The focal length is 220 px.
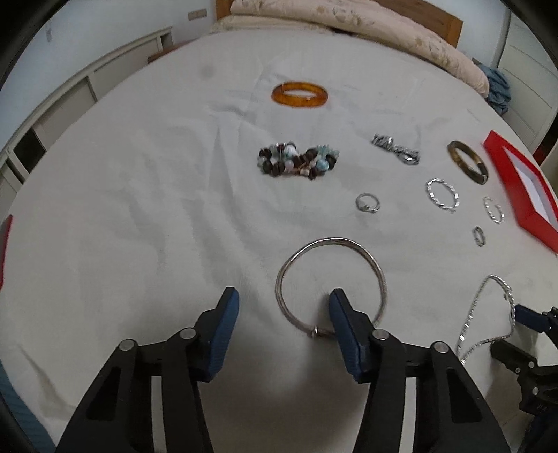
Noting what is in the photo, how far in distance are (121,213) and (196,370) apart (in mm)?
159

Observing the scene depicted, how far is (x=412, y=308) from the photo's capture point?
0.119 metres

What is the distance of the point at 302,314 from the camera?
0.118m

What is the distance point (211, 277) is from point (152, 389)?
0.086 meters

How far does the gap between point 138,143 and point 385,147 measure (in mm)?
286

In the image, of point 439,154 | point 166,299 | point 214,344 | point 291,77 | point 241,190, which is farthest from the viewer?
point 291,77

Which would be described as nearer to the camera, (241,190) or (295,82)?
(241,190)

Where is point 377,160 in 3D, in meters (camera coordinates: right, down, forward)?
(0.091, -0.074, 0.185)

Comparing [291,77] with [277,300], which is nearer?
[277,300]

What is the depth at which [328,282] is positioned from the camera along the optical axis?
128mm

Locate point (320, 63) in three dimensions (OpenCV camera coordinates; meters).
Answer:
(0.079, -0.374, 0.345)

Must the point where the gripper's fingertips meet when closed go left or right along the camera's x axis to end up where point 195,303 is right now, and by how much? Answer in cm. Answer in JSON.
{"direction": "left", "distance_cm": 5.4}

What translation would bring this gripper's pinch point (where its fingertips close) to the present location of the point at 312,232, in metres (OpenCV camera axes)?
(0.020, -0.038, 0.014)

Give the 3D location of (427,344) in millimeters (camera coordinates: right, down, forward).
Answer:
(95, 71, 106)

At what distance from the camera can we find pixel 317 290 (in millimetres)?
125

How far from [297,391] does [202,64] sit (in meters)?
0.598

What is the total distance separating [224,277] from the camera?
128 millimetres

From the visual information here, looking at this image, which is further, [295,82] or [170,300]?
[295,82]

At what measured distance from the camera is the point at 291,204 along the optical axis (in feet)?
0.509

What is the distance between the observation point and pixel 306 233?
0.471ft

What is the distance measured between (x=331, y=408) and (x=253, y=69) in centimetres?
48.1

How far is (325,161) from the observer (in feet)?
0.554

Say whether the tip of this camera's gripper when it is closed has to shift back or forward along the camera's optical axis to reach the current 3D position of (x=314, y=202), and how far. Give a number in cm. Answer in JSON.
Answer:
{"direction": "forward", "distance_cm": 2.6}

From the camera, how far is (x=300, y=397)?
3.72 inches

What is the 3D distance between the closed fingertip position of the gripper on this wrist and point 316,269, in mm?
25

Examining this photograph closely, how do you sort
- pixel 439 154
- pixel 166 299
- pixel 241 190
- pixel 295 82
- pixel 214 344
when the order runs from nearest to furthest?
pixel 214 344 → pixel 166 299 → pixel 241 190 → pixel 439 154 → pixel 295 82

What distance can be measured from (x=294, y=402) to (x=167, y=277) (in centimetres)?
11.0
